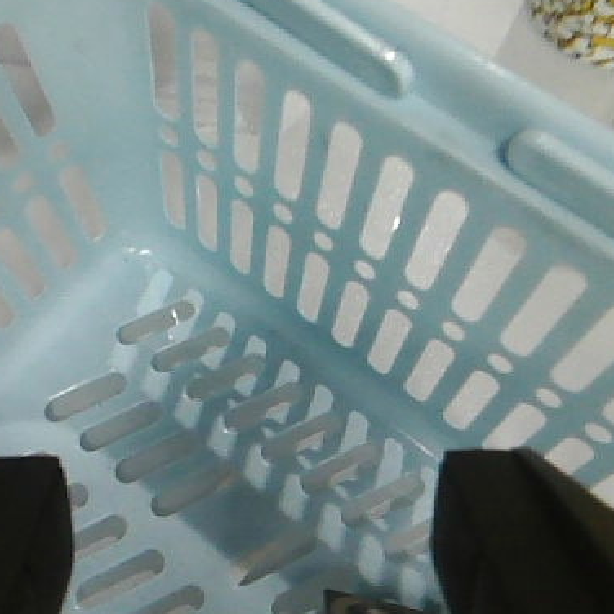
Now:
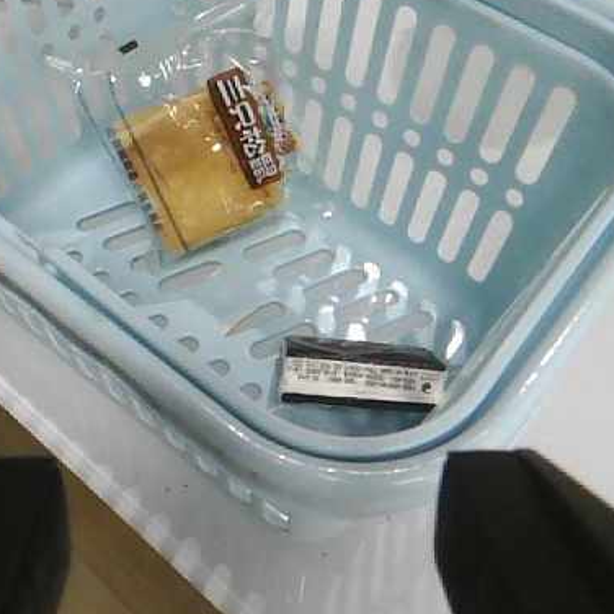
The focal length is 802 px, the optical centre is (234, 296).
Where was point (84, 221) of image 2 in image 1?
[54, 404]
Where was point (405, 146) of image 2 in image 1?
[489, 368]
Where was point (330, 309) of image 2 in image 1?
[377, 540]
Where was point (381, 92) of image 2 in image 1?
[458, 304]
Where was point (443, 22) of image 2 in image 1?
[570, 264]
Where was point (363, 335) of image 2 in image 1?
[420, 585]
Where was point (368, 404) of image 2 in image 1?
out of view
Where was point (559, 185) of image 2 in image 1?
out of view
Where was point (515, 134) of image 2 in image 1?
out of view
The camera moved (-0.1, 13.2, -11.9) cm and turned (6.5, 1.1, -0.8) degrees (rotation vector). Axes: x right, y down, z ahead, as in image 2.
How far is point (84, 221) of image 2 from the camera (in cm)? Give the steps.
In image 1: (54, 404)
Lens distortion: small
With the camera's turn undone = (54, 404) rotated by (-6.5, -1.1, 0.8) degrees = (31, 496)
Disparity in y = 496 − 221 = 275 px
Pixels from centre = 496 − 296 = 200 px
Depth = (focal length × move down − pixels from centre × move ahead) / disparity = (802 × 13.2 − 200 × (-11.9)) / 275 = (10586.4 − (-2380)) / 275 = 12966.4 / 275 = 47.2 cm
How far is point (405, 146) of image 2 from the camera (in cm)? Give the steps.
In image 1: (489, 368)
Lens distortion: small
With the camera's turn undone = (489, 368) rotated by (-6.5, -1.1, 0.8) degrees = (475, 464)
Disparity in y = 464 − 146 = 318 px
Pixels from centre = 464 − 296 = 168 px
Depth = (focal length × move down − pixels from centre × move ahead) / disparity = (802 × 13.2 − 168 × (-11.9)) / 318 = (10586.4 − (-1999.2)) / 318 = 12585.6 / 318 = 39.6 cm
